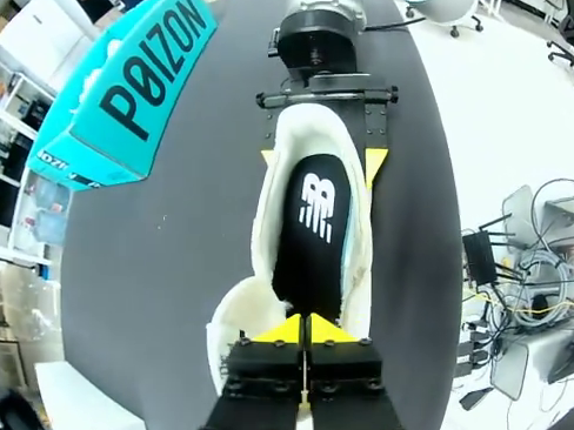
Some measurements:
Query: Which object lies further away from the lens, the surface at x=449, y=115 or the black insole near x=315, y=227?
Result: The surface at x=449, y=115, I'd say.
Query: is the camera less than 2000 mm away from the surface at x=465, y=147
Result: yes
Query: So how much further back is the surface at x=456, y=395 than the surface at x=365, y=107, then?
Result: 432 mm.
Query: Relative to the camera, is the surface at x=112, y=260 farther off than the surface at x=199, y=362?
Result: yes
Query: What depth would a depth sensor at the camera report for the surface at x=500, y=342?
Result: Somewhere near 567 mm.
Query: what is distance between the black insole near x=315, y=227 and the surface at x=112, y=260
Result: Somewhere around 329 mm.
